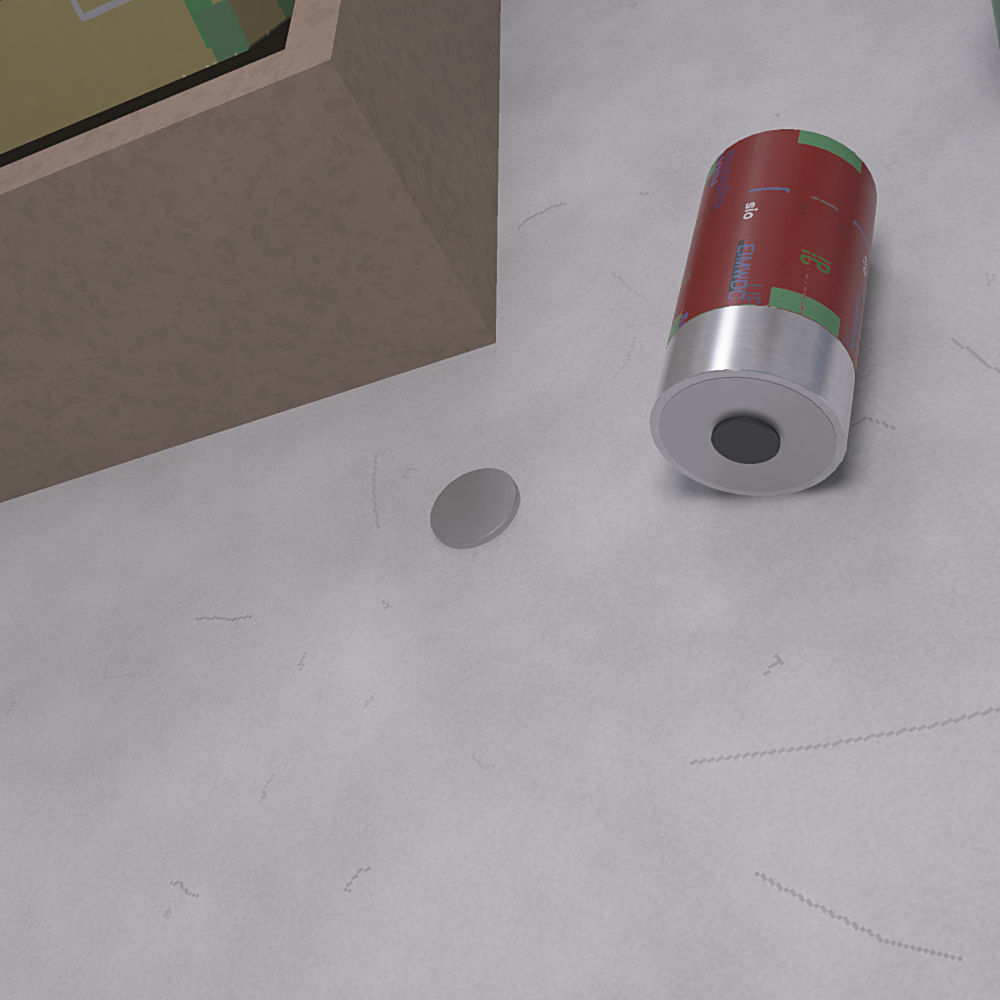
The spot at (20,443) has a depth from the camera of 323 mm.
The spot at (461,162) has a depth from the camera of 311 mm.
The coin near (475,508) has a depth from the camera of 265 mm.
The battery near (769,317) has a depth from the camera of 221 mm.
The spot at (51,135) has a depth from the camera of 464 mm.
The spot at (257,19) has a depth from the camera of 378 mm.
